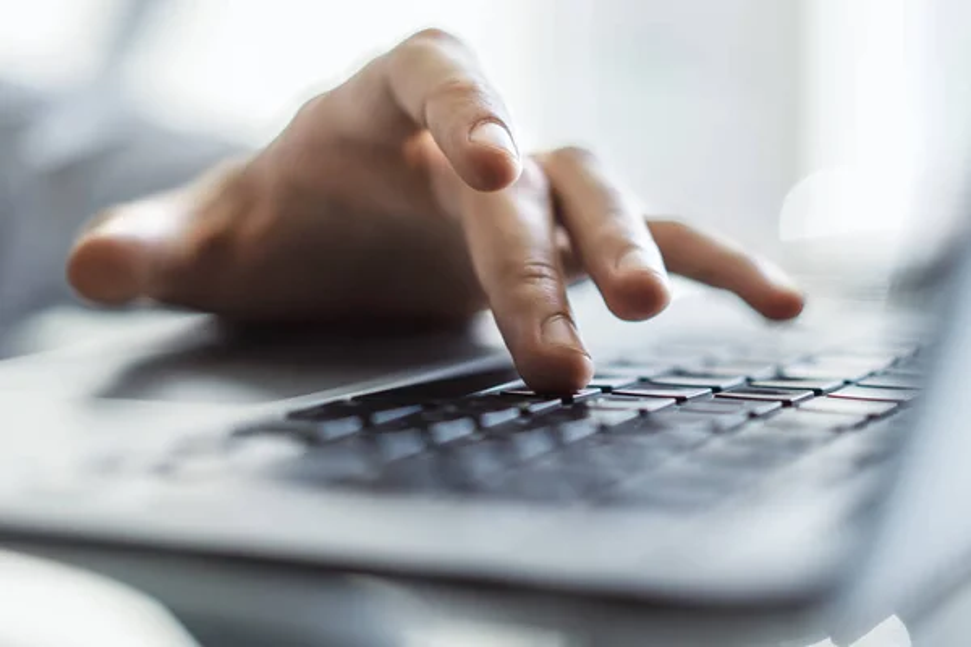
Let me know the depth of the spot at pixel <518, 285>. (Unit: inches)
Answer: About 17.2 inches.
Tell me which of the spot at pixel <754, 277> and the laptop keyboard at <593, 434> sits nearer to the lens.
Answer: Closer: the laptop keyboard at <593, 434>
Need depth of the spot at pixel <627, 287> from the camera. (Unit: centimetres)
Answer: Depth: 41.1 centimetres.
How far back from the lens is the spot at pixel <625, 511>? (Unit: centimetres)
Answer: The depth is 29.2 centimetres.
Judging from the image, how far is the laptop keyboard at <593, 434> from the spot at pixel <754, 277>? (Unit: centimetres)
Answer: roughly 18.2 centimetres
